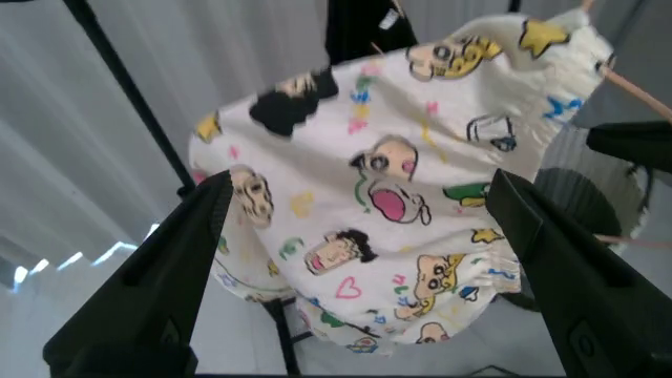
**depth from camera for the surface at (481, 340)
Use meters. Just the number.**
1.121

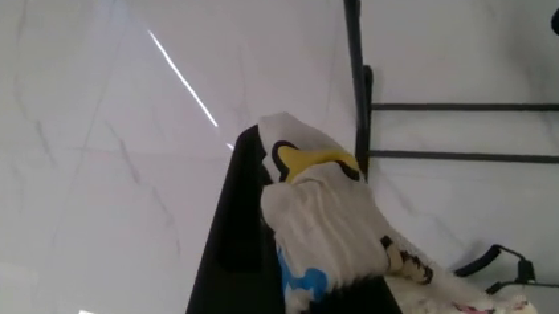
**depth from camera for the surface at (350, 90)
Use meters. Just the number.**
1.288

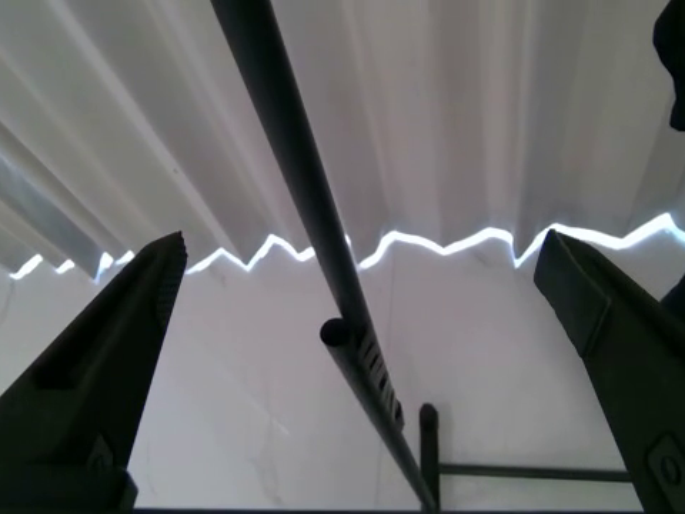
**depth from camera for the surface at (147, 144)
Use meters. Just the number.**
1.054

